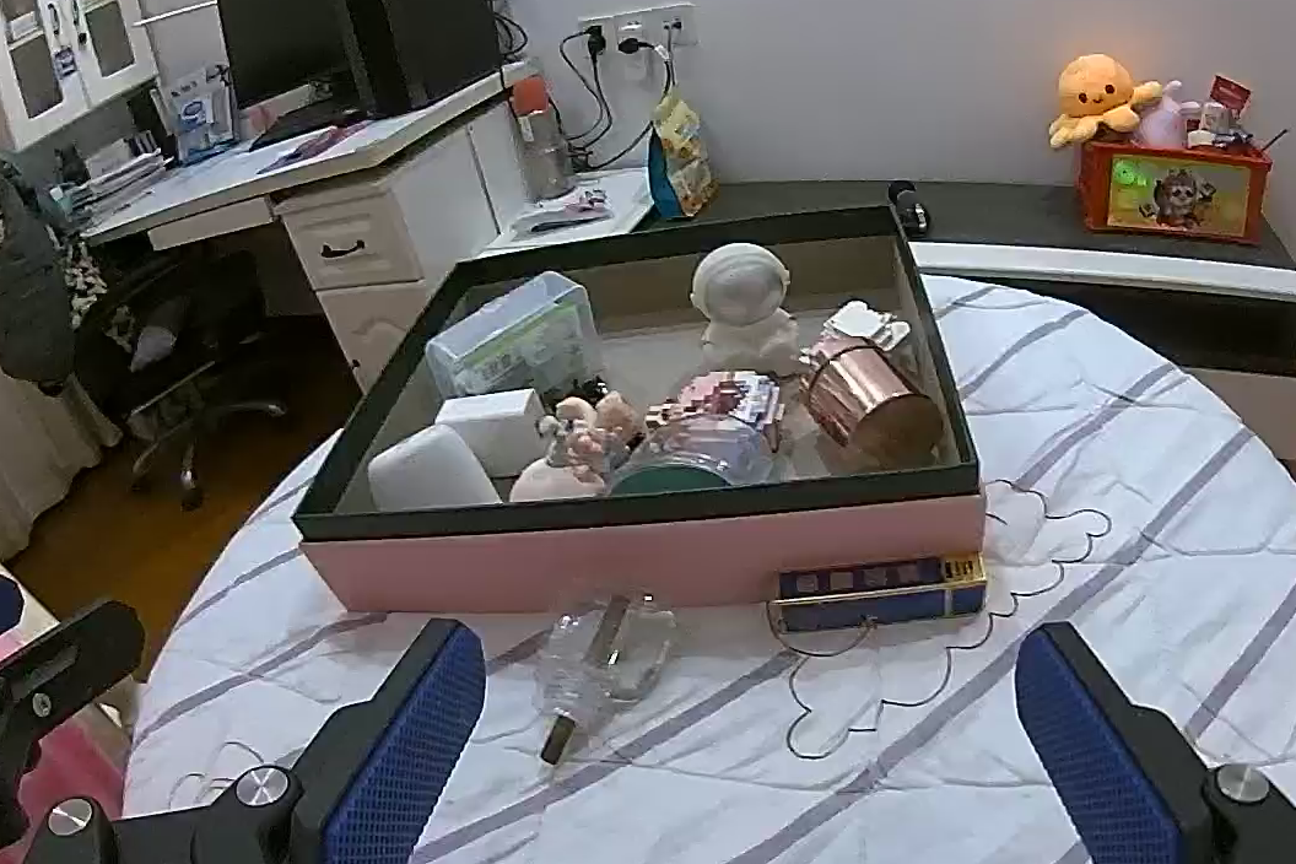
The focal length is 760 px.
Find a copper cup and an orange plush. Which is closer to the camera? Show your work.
Copper cup: at (865, 405), depth ≈ 30.1 cm
Orange plush: at (1097, 90), depth ≈ 103.7 cm
Compare the depths: 30.1 < 103.7
Closer to the camera: copper cup
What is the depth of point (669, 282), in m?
0.46
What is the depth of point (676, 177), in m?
1.34
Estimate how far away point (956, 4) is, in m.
1.16
